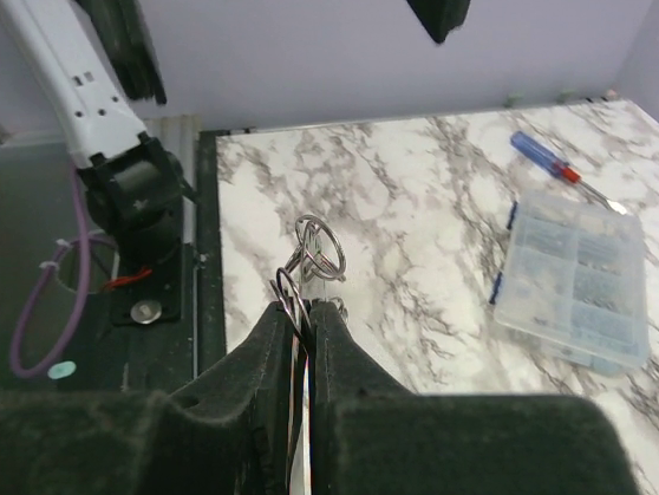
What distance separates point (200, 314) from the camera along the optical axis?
0.486 meters

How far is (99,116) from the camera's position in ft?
1.316

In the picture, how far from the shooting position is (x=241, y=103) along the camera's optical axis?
734mm

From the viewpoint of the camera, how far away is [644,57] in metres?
0.775

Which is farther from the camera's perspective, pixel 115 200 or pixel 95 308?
pixel 95 308

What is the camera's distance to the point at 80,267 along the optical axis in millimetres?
506

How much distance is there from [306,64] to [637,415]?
609mm

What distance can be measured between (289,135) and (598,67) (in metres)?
0.564

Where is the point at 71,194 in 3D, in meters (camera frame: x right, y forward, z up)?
(-0.338, 0.600, 0.070)

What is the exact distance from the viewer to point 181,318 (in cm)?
47.6

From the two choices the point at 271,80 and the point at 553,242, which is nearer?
the point at 553,242

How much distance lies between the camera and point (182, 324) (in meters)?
0.472

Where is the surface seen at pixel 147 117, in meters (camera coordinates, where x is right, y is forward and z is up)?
(-0.287, 0.725, 0.205)

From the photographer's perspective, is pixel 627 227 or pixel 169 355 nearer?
pixel 169 355

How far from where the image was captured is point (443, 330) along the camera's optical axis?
47.0cm

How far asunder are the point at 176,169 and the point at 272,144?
9.90 inches

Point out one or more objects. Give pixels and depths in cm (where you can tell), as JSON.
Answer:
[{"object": "keyring", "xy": [320, 249]}, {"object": "clear compartment box", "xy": [576, 277]}, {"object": "red-and-blue screwdriver", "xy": [553, 165], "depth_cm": 64.5}]

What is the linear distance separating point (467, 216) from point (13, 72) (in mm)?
645
